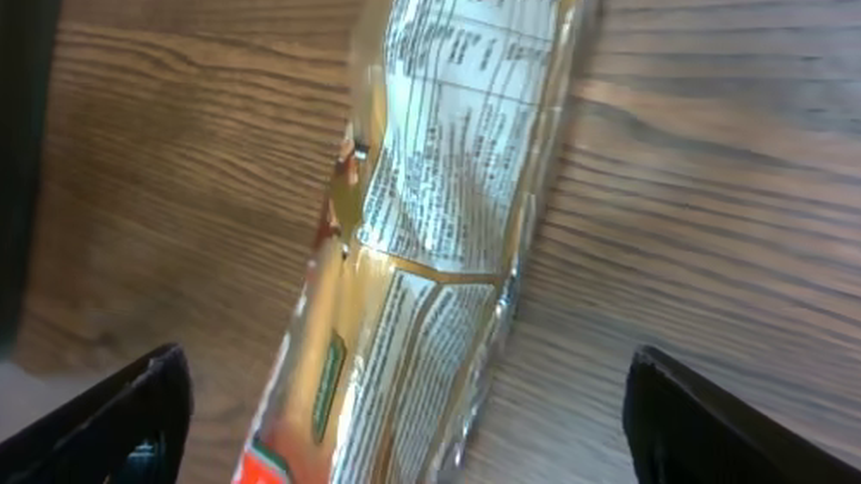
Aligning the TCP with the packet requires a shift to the right.
